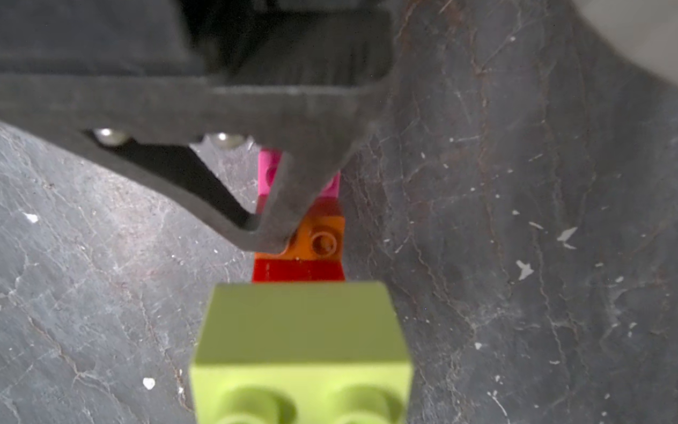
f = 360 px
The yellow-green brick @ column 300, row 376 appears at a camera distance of 2 inches.
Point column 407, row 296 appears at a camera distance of 7 inches.
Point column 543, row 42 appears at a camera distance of 6 inches.
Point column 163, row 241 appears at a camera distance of 6 inches.
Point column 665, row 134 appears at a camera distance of 7 inches.
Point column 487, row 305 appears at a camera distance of 8 inches.
